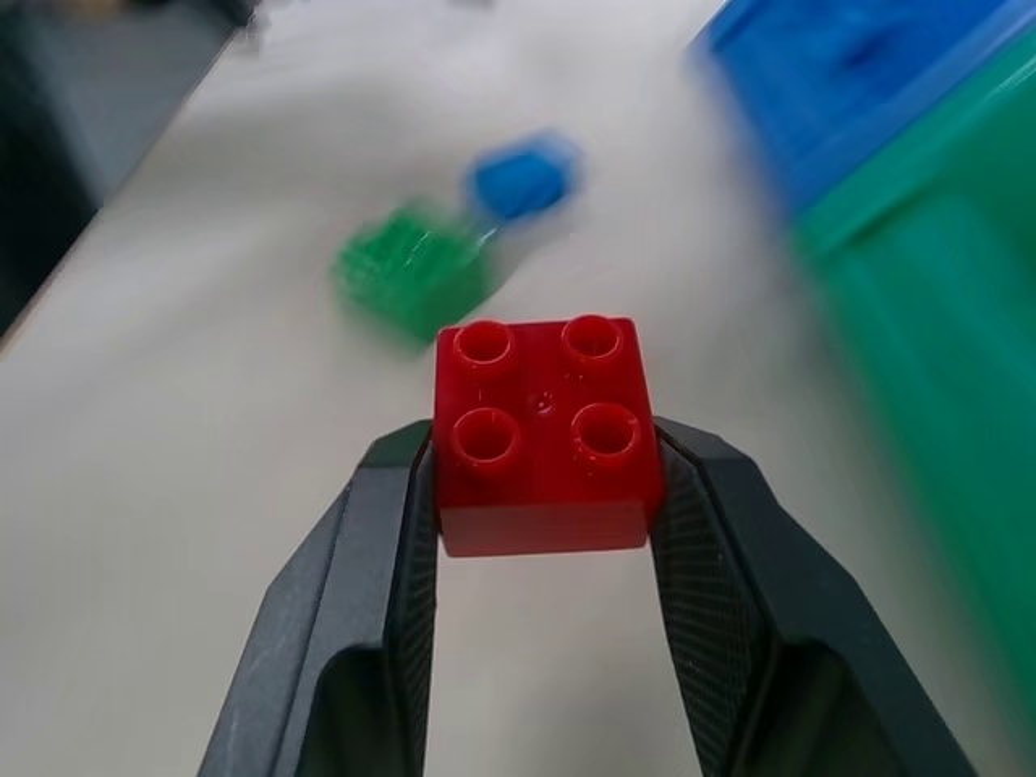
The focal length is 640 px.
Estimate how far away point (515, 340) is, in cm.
9.7
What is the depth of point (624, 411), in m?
0.086
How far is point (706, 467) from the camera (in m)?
0.075
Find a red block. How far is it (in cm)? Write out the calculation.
Location: (544, 436)
Edge pixels: (539, 322), (553, 551)
Size in pixels = sqrt((553 - 539)**2 + (551 - 322)**2) = 229 px
Actual size ~ 3.4 cm
Depth = focal length * actual size / size in pixels = 640 * 3.4 / 229 = 9.5 cm
